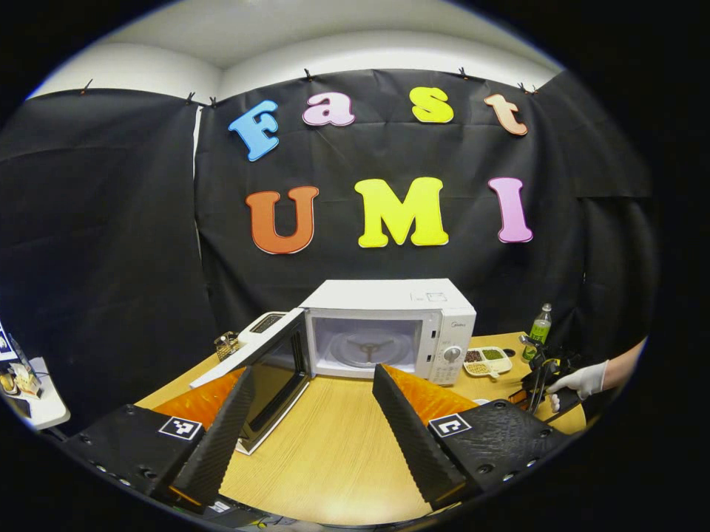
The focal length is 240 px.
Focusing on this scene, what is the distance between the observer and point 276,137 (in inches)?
32.86

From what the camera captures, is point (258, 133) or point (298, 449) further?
point (258, 133)

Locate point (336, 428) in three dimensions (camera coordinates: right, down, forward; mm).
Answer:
(-21, 382, 383)

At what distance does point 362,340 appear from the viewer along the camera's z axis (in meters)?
0.69

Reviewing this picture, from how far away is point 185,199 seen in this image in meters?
0.81

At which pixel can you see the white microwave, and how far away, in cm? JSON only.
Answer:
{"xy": [391, 325], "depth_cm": 68.2}

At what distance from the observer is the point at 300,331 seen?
0.51 metres

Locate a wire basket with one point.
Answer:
(226, 343)

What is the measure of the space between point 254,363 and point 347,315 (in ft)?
0.77

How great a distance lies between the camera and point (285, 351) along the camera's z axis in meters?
0.45

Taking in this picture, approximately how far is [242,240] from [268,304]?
324mm

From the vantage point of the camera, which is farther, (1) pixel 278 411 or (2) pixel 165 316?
(2) pixel 165 316

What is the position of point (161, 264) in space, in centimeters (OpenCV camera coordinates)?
(-79.1, -1.1, 73.8)

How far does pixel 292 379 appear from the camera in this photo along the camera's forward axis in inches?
19.75

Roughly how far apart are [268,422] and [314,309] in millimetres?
300

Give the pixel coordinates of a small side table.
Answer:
(37, 405)

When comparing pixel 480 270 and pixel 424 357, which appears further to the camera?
pixel 480 270

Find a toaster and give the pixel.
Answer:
[265, 325]

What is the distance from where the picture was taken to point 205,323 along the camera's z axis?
915 millimetres

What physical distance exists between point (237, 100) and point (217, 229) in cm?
78.7

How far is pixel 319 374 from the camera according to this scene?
0.58m
